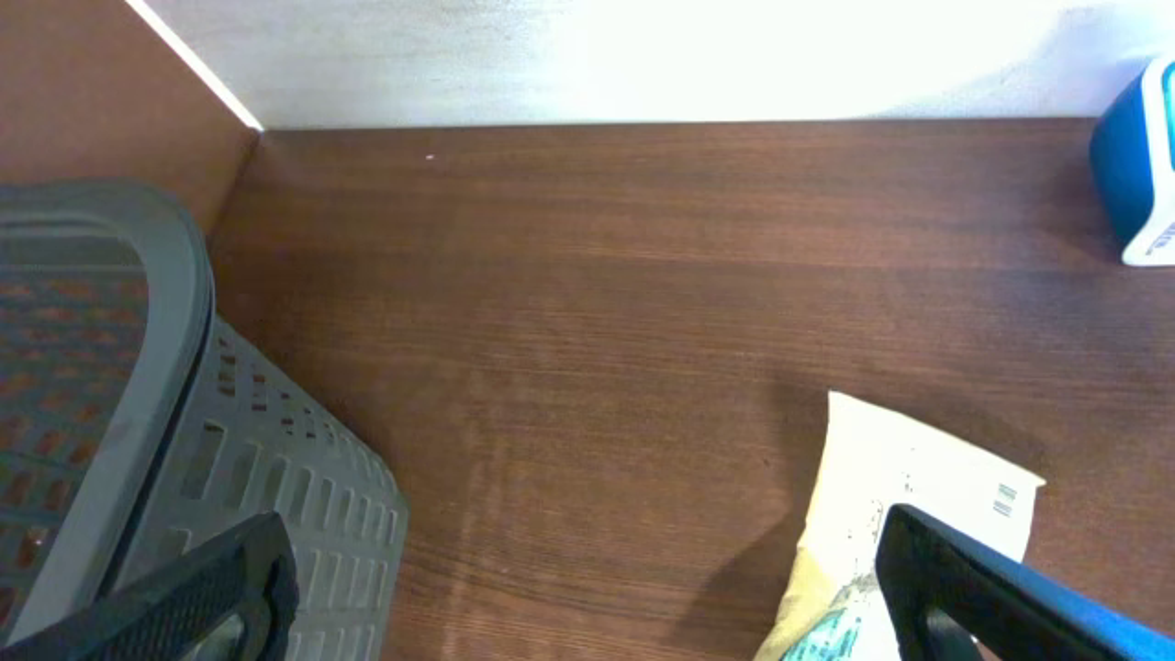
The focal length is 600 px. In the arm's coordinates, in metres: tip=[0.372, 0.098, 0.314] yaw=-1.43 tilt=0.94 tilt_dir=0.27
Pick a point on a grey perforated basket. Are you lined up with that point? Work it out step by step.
Grey perforated basket: pixel (103, 259)
Where the gripper would land if lowered straight down: (673, 612)
Gap right in the image ≈ -0.225 m
Gap up in the image ≈ 0.127 m
Image right, in the arm's axes = (cos(yaw), sin(yaw)) = (cos(-1.43), sin(-1.43)) = (0.140, -0.990)
Image up, in the arm's axes = (-sin(yaw), cos(yaw)) = (0.990, 0.140)
Move = gap right × image right + gap up × image up = -0.225 × (0.140, -0.990) + 0.127 × (0.990, 0.140) = (0.094, 0.241) m
Target = tip + move = (0.372, 0.098) + (0.094, 0.241) = (0.466, 0.339) m
Length of the move = √(0.094² + 0.241²) = 0.259 m
Lined up (within 0.02 m)? 0.259 ≥ 0.02, so no
